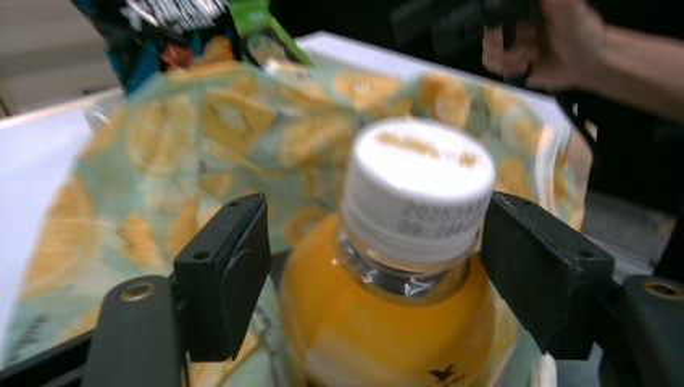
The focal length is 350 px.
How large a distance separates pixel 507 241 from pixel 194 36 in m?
0.335

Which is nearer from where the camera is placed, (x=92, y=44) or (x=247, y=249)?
(x=247, y=249)

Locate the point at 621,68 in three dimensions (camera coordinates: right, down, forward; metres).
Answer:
(0.262, -0.117, 0.325)

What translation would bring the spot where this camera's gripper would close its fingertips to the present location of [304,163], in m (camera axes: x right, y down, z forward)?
(-0.033, -0.026, 0.103)

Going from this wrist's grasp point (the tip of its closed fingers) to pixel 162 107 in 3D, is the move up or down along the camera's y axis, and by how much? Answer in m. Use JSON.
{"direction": "up", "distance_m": 0.050}

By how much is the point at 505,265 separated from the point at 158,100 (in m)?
0.167

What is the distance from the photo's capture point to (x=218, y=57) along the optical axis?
13.65 inches

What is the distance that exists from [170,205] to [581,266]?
0.163 meters

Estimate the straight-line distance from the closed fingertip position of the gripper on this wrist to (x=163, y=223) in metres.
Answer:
0.109

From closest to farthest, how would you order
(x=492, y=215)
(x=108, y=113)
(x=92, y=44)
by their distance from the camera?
(x=492, y=215) < (x=108, y=113) < (x=92, y=44)

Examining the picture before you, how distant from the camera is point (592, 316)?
0.217 feet

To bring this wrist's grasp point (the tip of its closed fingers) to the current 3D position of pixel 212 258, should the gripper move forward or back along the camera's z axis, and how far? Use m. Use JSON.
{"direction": "back", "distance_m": 0.048}

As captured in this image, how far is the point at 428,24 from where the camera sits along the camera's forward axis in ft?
0.995

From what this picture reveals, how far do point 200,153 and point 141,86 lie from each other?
0.683 feet

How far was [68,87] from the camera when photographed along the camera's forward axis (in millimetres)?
1322

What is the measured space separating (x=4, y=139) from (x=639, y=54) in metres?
0.612

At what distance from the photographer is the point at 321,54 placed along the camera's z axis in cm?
52.6

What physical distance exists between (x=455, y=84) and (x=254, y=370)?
203 mm

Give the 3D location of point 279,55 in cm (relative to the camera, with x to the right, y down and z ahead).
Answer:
(-8.6, -19.2, 48.5)

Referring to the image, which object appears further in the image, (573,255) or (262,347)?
(262,347)

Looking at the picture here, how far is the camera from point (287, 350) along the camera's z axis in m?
0.098

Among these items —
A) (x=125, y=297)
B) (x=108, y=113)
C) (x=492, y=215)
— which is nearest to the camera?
(x=125, y=297)

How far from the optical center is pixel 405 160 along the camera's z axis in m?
0.061

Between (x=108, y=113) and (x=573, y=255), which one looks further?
(x=108, y=113)

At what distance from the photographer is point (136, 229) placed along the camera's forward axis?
0.162m

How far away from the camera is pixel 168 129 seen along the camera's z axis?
0.557 ft

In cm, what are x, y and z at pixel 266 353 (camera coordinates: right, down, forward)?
(-2.1, 4.5, 9.9)
